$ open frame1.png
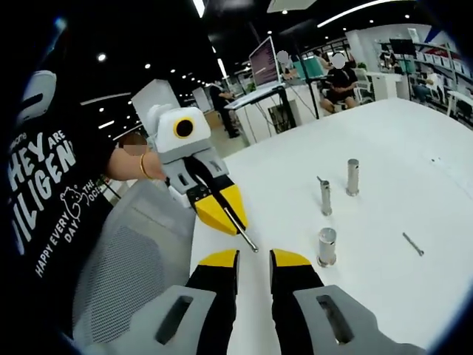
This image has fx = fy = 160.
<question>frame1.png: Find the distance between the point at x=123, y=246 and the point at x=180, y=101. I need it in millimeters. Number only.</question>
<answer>5398</answer>
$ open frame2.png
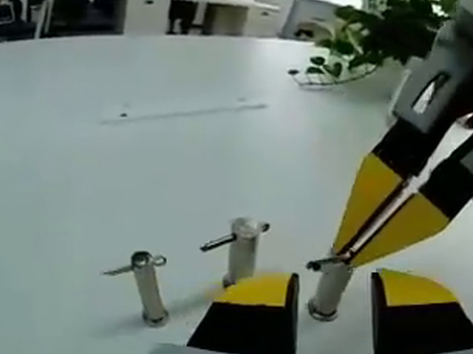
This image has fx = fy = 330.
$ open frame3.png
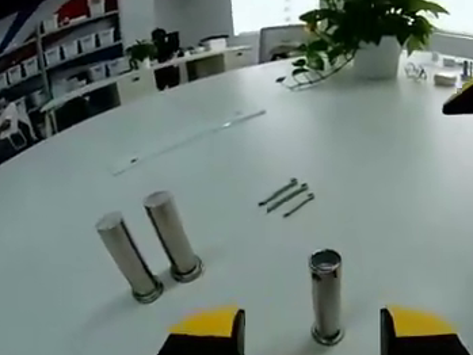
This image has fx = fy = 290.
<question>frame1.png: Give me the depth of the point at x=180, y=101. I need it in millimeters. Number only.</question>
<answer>4414</answer>
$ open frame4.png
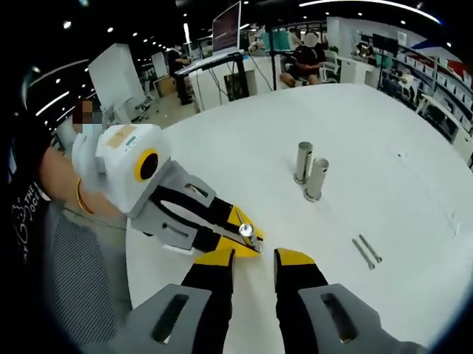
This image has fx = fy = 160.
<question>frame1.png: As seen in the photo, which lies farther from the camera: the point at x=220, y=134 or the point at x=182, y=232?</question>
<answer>point at x=220, y=134</answer>
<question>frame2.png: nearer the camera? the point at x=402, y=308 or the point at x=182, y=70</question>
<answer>point at x=402, y=308</answer>
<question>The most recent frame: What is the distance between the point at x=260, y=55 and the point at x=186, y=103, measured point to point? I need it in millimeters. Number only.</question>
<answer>2139</answer>
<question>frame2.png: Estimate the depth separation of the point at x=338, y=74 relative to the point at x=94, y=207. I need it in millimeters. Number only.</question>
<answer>380</answer>
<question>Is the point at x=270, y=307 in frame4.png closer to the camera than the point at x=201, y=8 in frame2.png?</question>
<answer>Yes</answer>
